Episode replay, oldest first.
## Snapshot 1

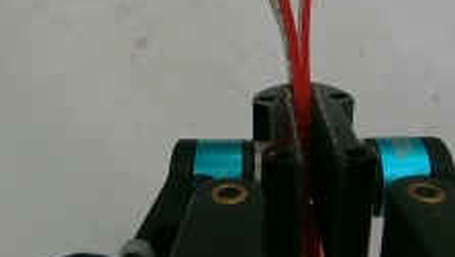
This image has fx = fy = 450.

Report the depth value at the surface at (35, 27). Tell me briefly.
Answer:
Close to 29.5 centimeters.
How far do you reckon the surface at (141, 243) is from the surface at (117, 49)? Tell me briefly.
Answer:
roughly 21.1 centimeters
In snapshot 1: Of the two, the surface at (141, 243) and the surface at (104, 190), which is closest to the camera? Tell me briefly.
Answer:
The surface at (141, 243) is closer.
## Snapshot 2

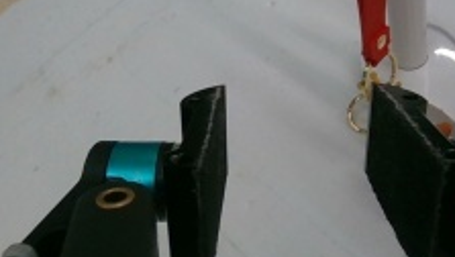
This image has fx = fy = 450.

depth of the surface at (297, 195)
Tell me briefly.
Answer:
24.7 centimeters from the camera.
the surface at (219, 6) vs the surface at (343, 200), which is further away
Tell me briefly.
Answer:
The surface at (219, 6), by depth.
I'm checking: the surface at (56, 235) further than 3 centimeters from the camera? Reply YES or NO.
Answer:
YES
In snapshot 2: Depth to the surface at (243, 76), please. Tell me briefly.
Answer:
It's about 30.9 centimeters away.
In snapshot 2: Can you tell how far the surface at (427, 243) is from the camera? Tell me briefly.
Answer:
Looks like 7.9 centimeters.
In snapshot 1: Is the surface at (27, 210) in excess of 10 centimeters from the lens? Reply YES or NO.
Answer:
YES
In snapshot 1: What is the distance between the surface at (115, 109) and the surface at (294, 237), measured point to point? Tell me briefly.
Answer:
About 18.2 centimeters apart.
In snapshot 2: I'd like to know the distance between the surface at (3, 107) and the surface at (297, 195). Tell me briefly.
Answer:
About 27.7 centimeters, straight-line.
